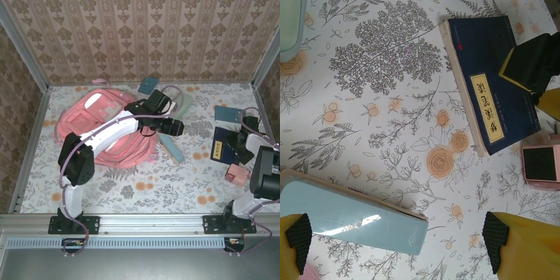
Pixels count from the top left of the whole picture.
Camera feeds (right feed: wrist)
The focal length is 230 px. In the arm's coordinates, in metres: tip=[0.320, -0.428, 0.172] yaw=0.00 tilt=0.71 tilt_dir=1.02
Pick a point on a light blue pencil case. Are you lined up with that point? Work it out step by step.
Light blue pencil case: at (351, 213)
Spot straight below the gripper: (349, 200)
Error right in the picture ≈ 0.002 m
Error up in the picture ≈ -0.010 m
Picture right, in the arm's axes = (cos(yaw), sin(yaw)) = (cos(0.00), sin(0.00)) = (1.000, 0.000)
Picture up, in the arm's axes = (-sin(yaw), cos(yaw)) = (0.000, 1.000)
Move = error right * picture right + error up * picture up = 0.002 * (1.000, 0.000) + (-0.010) * (0.000, 1.000) = (0.002, -0.010) m
Goal = tip + move = (0.320, -0.428) + (0.002, -0.010) = (0.322, -0.438) m
Length of the move = sqrt(0.002^2 + (-0.010)^2) = 0.010 m
Lined up (within 0.02 m)? 0.010 < 0.02, so yes
